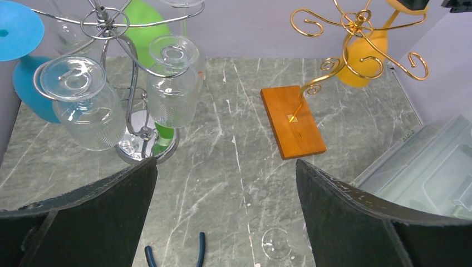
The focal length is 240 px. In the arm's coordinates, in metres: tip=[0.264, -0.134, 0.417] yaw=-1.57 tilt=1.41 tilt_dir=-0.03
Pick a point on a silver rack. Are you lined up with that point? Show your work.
Silver rack: at (112, 30)
Spot straight below the gripper: (194, 239)
Gap right in the picture ~ -0.137 m
Gap up in the picture ~ 0.201 m
Picture right, in the arm's axes = (cos(yaw), sin(yaw)) = (cos(-1.57), sin(-1.57)) = (0.001, -1.000)
Picture up, in the arm's axes = (-sin(yaw), cos(yaw)) = (1.000, 0.001)
Move = gap right * picture right + gap up * picture up = -0.137 * (0.001, -1.000) + 0.201 * (1.000, 0.001) = (0.201, 0.137) m
Goal = tip + move = (0.264, -0.134) + (0.201, 0.137) = (0.465, 0.003) m
Distance to move = sqrt(0.201**2 + 0.137**2) = 0.243 m
Lined up (within 0.02 m)? 0.243 >= 0.02, so no
